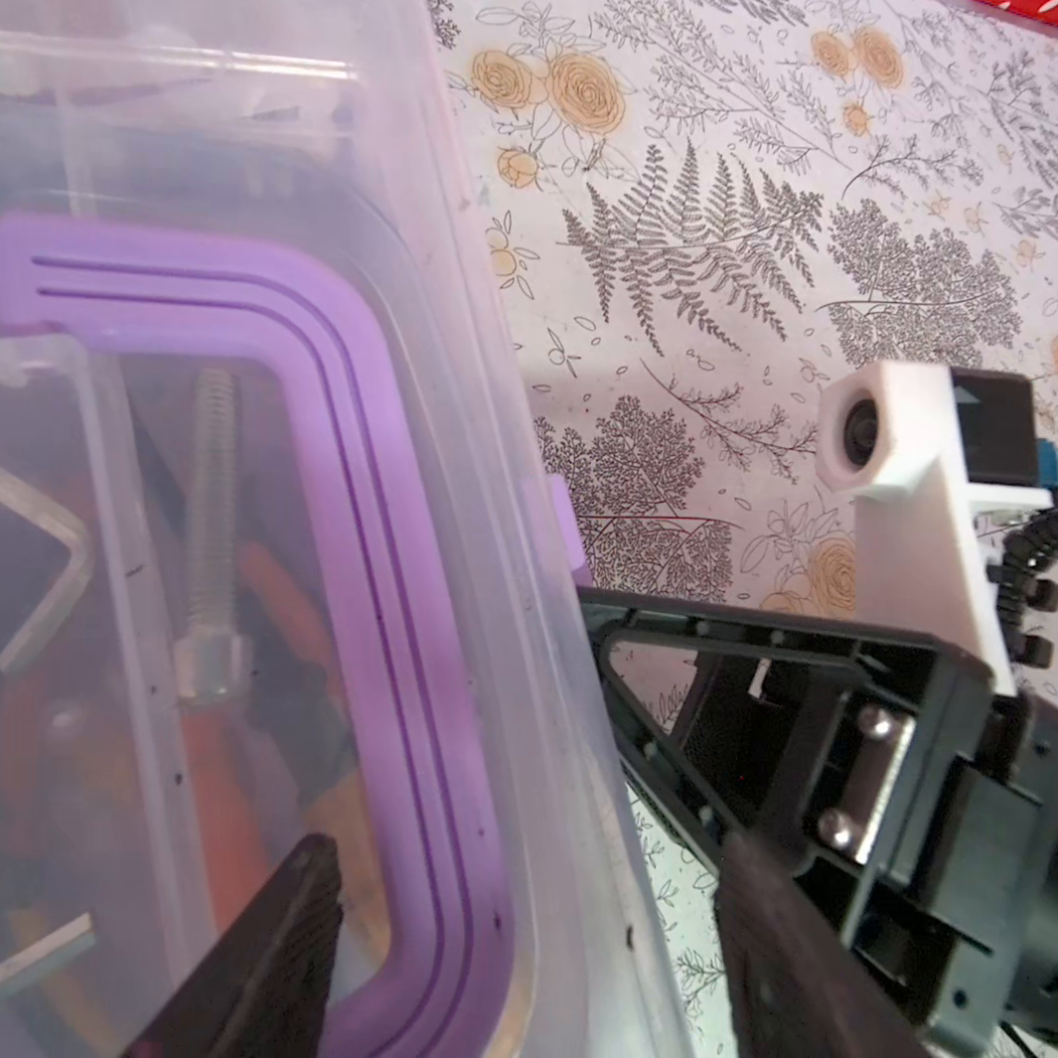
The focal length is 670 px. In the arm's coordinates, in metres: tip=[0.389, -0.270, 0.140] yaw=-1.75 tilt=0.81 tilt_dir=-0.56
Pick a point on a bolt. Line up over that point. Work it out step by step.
Bolt: at (835, 824)
Spot straight below the gripper: (375, 776)
Offset right in the picture ≈ 0.069 m
Offset up in the picture ≈ 0.000 m
Picture right, in the arm's axes = (cos(yaw), sin(yaw)) = (cos(-1.75), sin(-1.75)) = (-0.178, -0.984)
Picture up, in the arm's axes = (-sin(yaw), cos(yaw)) = (0.984, -0.178)
Move = offset right · picture right + offset up · picture up = 0.069 · (-0.178, -0.984) + 0.000 · (0.984, -0.178) = (-0.012, -0.068) m
Goal = tip + move = (0.389, -0.270) + (-0.012, -0.068) = (0.377, -0.338) m
Distance to move = √((-0.012)² + (-0.068)²) = 0.069 m
Lined up to begin with (within 0.02 m)? 0.069 ≥ 0.02, so no
